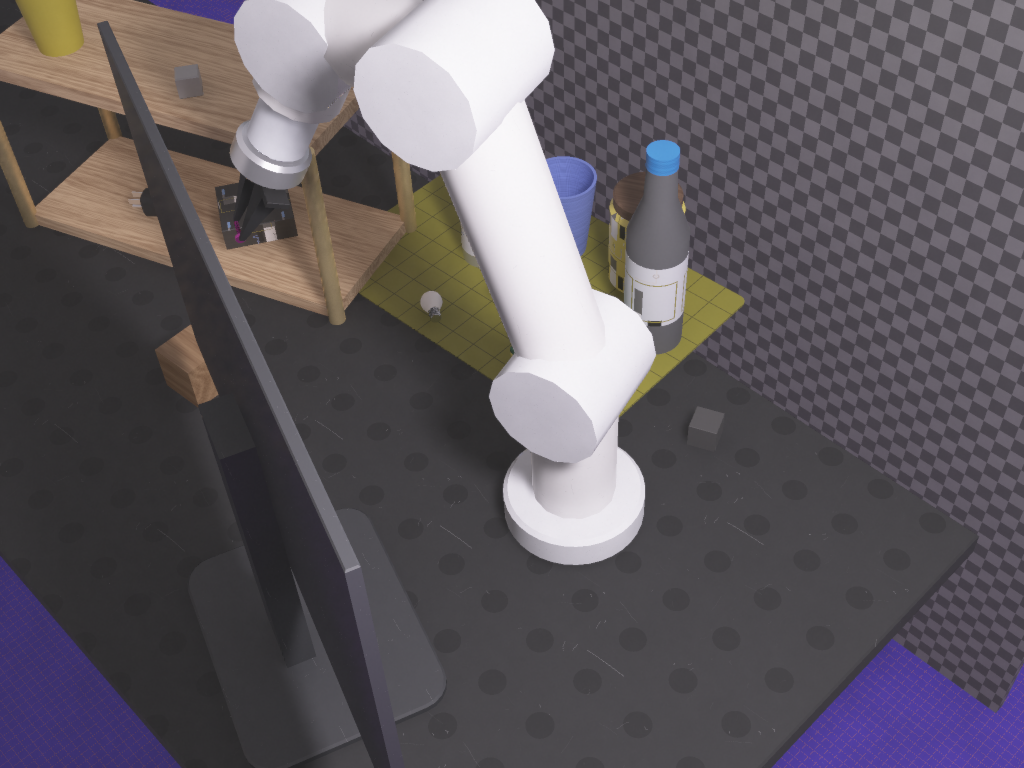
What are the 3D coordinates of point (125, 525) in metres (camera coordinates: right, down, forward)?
(-0.353, 0.129, 1.164)

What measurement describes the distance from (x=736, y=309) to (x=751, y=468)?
0.690 ft

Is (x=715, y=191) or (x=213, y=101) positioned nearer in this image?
(x=213, y=101)

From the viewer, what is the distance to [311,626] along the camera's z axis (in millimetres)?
1072

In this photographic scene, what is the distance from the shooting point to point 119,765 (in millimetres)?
1849

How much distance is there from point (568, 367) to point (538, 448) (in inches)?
3.51

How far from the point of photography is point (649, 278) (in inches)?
47.57

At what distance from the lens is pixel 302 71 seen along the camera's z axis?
950mm

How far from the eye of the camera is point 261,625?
1.075 m

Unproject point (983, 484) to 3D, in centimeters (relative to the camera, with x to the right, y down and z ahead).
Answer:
(59.6, 12.7, 161.0)

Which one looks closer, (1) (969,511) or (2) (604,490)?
(2) (604,490)

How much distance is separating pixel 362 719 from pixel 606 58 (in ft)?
3.666

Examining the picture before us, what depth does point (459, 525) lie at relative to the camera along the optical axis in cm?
115.0

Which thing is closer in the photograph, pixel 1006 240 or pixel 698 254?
pixel 1006 240

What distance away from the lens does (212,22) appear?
1334 millimetres

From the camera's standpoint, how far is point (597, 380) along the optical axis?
3.200 ft

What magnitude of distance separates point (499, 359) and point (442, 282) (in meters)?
0.132
